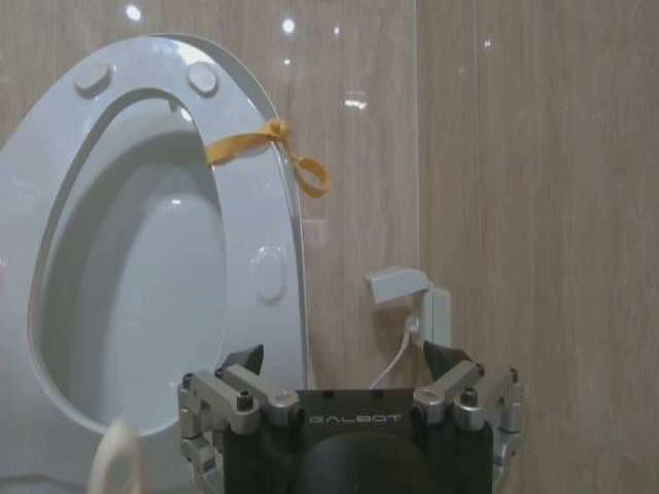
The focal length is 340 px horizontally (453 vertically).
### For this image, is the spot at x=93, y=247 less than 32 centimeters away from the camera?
no

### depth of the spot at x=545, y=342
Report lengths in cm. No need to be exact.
41 centimeters

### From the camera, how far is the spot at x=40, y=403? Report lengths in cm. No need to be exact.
34 centimeters

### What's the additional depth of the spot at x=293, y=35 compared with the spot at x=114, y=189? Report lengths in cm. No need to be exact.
27 centimeters

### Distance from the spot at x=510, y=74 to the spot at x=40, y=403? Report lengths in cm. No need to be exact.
65 centimeters

